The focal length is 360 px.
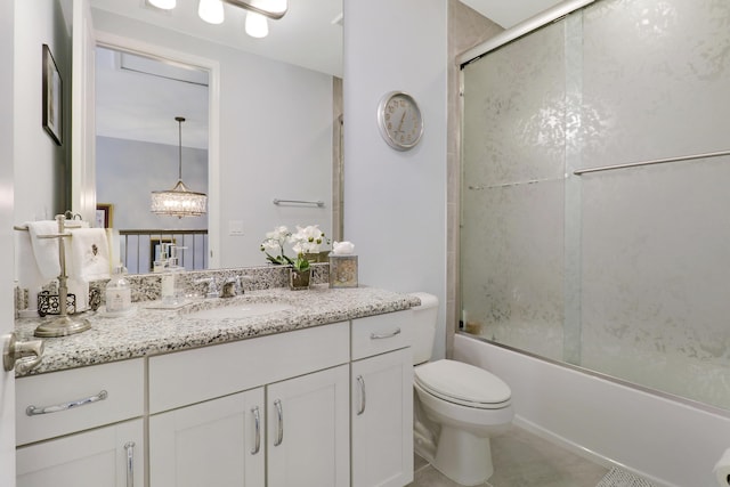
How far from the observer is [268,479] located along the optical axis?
3.58 ft

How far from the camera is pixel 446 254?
233cm

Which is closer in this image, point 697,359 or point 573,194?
point 697,359

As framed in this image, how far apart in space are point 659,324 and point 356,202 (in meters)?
1.58

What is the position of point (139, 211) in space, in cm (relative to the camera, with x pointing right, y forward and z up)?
(-87, 138, 12)

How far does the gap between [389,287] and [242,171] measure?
100 cm

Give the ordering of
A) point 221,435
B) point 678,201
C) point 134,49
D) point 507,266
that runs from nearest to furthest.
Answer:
point 221,435
point 134,49
point 678,201
point 507,266

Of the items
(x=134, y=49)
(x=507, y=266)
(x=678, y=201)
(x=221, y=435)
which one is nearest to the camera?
(x=221, y=435)

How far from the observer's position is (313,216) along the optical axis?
1.83 m

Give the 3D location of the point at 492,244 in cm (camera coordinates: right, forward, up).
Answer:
(81, 227, -1)

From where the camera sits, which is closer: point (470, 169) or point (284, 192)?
point (284, 192)

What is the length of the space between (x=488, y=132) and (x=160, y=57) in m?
1.82

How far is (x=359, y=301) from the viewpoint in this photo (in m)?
1.39

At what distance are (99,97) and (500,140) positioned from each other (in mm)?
2042

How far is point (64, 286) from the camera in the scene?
96 centimetres

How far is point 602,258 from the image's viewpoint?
6.07 ft

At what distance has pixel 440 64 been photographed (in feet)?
7.38

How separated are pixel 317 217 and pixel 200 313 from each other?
74 cm

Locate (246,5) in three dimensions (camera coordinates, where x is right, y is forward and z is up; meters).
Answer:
(-0.53, 1.59, 1.06)

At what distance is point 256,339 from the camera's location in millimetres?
1068

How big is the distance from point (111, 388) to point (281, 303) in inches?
27.0

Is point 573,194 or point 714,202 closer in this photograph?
point 714,202

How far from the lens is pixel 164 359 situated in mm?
919
